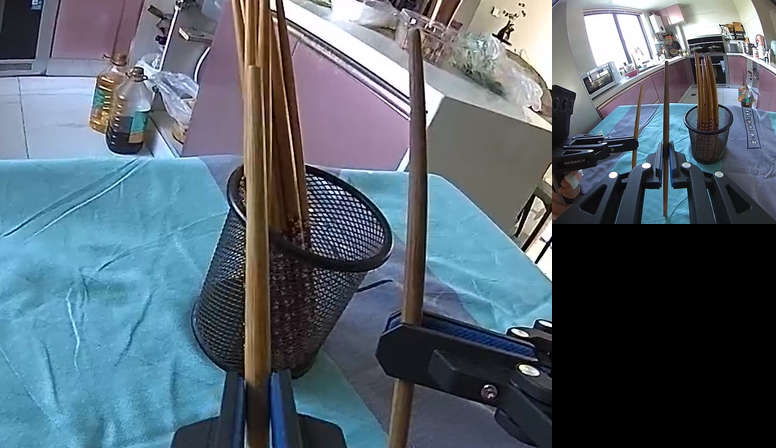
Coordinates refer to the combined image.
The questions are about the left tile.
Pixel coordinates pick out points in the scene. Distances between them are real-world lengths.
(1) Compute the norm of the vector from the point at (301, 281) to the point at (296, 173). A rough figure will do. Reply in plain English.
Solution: Looks like 3 inches.
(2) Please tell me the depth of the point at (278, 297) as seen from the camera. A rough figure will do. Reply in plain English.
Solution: Its depth is about 9 inches.
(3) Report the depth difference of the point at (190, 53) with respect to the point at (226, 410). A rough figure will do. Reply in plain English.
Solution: The gap is 62 inches.
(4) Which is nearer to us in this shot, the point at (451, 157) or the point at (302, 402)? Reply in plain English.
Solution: The point at (302, 402), I think.
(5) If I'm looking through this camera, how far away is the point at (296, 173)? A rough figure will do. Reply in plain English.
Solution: About 10 inches.
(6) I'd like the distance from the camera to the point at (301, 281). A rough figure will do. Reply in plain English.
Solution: It's about 9 inches away.
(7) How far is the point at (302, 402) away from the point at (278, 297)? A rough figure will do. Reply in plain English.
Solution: Roughly 3 inches.
